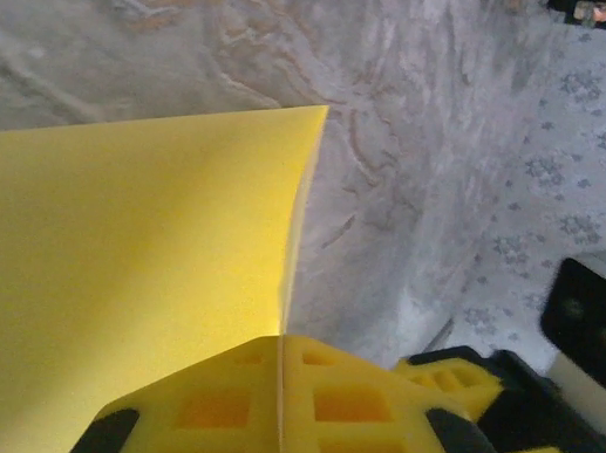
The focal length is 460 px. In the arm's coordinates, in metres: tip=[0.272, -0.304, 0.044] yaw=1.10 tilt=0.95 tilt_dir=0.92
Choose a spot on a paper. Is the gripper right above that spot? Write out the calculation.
Paper: at (133, 245)
Spot straight below the gripper: (179, 300)
Offset right in the image ≈ -0.008 m
Offset up in the image ≈ 0.023 m
Image right, in the arm's axes = (cos(yaw), sin(yaw)) = (cos(1.10), sin(1.10)) = (0.454, 0.891)
Image up, in the arm's axes = (-sin(yaw), cos(yaw)) = (-0.891, 0.454)
Move = offset right * image right + offset up * image up = -0.008 * (0.454, 0.891) + 0.023 * (-0.891, 0.454) = (-0.024, 0.003) m
New position = tip + move = (0.272, -0.304) + (-0.024, 0.003) = (0.248, -0.301) m
Distance to move = sqrt((-0.024)^2 + 0.003^2) = 0.024 m
Lined up (within 0.02 m)? 0.024 >= 0.02, so no
